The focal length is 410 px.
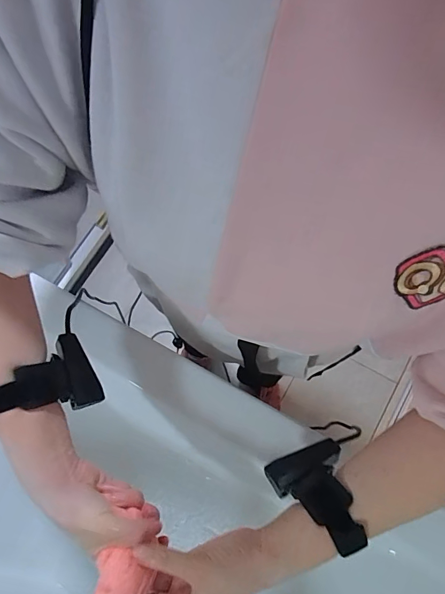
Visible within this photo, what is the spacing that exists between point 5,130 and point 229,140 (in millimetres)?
136

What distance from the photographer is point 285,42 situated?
0.579 ft

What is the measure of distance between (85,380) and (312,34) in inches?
12.29

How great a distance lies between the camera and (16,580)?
453mm

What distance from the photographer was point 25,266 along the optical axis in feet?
0.962

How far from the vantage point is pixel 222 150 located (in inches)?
8.51

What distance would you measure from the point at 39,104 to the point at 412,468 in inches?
13.52

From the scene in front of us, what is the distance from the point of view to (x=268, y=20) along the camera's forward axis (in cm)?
17.2

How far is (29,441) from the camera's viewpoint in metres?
0.305

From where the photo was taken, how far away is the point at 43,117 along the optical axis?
0.819 ft

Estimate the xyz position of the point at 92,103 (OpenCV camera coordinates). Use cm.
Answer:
(-7.1, -10.0, 23.3)

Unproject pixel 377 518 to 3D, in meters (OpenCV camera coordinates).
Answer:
(0.116, 0.169, 0.287)

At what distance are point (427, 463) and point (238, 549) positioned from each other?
160mm

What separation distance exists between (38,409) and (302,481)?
0.773 ft

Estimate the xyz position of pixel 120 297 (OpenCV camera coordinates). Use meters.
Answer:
(-0.221, 0.013, 0.865)

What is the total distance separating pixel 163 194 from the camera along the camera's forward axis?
239 millimetres

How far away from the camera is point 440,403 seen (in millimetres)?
278
